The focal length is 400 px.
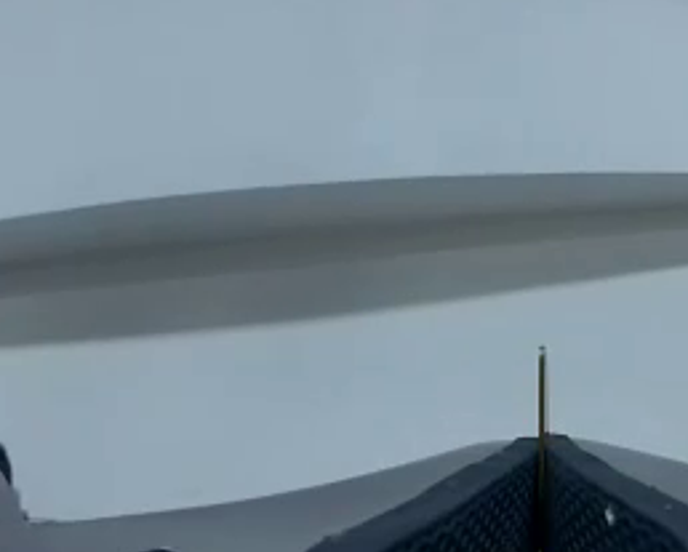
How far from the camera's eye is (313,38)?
70.3 cm

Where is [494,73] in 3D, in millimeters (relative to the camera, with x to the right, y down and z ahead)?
(255, -382, 661)

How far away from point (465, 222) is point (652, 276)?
1.406ft

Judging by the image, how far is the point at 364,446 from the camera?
0.63m

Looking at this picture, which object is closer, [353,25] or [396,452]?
[396,452]

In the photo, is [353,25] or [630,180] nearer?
[630,180]

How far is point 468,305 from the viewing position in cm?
68.6

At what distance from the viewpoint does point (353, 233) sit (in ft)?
2.42

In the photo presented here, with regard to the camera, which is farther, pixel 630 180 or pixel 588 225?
pixel 588 225

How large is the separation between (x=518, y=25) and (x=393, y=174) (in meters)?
0.49

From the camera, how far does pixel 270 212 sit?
0.66 meters

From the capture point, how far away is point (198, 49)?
70.4 cm

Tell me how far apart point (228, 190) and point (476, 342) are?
453mm

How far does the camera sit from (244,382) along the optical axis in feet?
2.21

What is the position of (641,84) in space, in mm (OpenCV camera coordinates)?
(616, -434, 652)

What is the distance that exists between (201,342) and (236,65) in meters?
0.46

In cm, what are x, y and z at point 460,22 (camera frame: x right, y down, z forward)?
(19.7, -51.7, 71.4)

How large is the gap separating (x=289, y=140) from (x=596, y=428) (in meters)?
0.70

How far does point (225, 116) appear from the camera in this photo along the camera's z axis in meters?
0.65

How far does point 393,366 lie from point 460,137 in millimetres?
389

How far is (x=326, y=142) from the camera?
2.025ft
